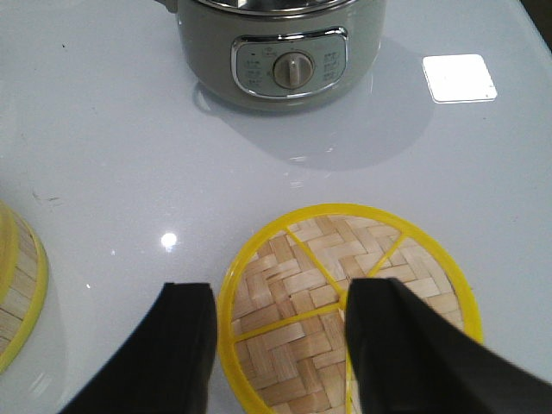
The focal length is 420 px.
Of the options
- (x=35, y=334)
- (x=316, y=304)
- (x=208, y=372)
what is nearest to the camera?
(x=208, y=372)

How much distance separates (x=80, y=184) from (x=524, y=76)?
21.82 inches

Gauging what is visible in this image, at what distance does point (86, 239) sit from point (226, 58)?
9.24 inches

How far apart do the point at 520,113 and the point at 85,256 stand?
51.2 centimetres

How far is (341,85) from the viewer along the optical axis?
0.479 meters

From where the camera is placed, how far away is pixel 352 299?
0.354 ft

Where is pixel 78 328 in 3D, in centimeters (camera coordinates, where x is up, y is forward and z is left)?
(-11.8, 38.5, 17.5)

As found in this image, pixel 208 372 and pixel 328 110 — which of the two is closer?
pixel 208 372

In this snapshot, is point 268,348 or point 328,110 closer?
point 268,348

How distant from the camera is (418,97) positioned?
1.736 ft

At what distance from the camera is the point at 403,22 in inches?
24.04

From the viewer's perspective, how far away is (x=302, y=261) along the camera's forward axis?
0.380 meters

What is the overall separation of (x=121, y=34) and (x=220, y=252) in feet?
1.271

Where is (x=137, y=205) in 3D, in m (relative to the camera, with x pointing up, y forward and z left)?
(-0.009, 0.456, 0.145)

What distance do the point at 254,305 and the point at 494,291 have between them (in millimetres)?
221

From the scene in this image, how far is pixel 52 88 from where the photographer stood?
56.0 centimetres

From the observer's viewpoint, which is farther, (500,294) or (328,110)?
(328,110)

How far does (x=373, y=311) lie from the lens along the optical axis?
0.100m

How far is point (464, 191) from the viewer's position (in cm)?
45.2

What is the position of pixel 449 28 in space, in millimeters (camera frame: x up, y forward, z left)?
(237, 601, -248)

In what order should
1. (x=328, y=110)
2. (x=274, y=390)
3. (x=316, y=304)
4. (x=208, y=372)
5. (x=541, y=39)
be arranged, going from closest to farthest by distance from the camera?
(x=208, y=372), (x=274, y=390), (x=316, y=304), (x=328, y=110), (x=541, y=39)

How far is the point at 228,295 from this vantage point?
37.7 centimetres

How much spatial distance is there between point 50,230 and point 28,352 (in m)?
0.123
